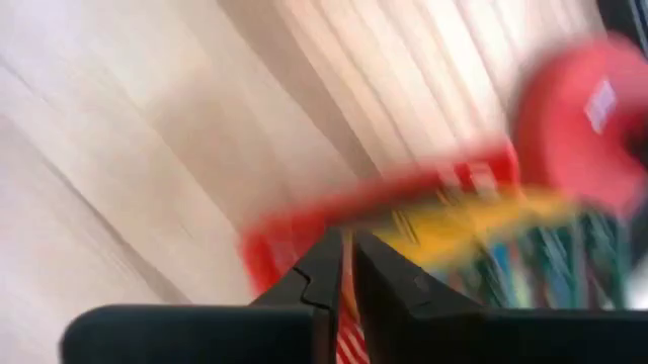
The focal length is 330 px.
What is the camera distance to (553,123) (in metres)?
0.231

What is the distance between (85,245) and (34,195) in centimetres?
3.2

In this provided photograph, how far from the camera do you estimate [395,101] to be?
0.699 ft

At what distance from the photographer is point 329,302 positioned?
61 millimetres

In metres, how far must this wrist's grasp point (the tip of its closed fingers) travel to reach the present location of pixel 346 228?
0.035

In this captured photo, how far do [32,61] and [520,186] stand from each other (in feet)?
1.034

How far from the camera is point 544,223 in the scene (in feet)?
0.406

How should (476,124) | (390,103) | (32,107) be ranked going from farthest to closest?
(476,124) → (390,103) → (32,107)

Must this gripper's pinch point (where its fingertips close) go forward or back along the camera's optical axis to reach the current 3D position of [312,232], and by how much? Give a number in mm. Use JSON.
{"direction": "forward", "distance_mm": 36}

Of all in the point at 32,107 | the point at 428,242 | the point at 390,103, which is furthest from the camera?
the point at 390,103

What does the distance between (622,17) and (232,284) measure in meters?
0.367

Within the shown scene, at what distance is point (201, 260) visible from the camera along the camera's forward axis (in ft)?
0.594

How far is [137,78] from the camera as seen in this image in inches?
6.39

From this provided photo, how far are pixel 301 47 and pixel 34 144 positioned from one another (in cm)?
14.1

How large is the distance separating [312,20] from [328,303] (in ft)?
0.572

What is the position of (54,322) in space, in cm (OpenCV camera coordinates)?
(-13.1, 6.8, 16.0)

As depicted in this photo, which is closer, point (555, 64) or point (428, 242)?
point (428, 242)

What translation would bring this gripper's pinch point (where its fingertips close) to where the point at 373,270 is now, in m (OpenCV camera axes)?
(0.002, 0.003, -0.028)

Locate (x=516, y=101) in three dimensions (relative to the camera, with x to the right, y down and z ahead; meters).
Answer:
(0.149, -0.063, 0.249)

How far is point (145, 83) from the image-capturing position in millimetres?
164

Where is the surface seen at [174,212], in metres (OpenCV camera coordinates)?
(-0.078, 0.015, 0.174)

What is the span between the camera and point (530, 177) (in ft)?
0.820

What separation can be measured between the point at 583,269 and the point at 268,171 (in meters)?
0.152

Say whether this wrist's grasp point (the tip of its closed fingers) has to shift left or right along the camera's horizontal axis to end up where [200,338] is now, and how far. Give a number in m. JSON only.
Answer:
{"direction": "left", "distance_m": 0.023}

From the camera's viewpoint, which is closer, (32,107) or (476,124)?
(32,107)

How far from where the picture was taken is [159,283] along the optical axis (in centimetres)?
17.5
